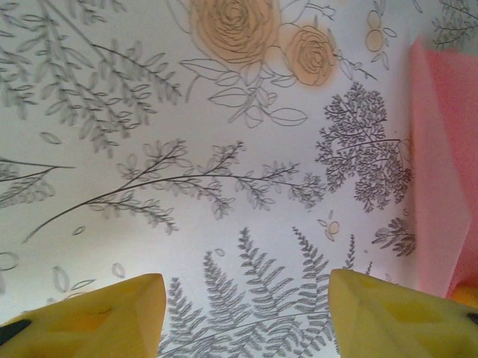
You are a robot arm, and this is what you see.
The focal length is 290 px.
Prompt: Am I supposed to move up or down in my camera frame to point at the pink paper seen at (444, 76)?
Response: Up

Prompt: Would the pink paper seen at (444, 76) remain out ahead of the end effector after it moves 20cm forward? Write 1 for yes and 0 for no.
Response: 0

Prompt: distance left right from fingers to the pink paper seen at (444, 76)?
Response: Right 12.0cm

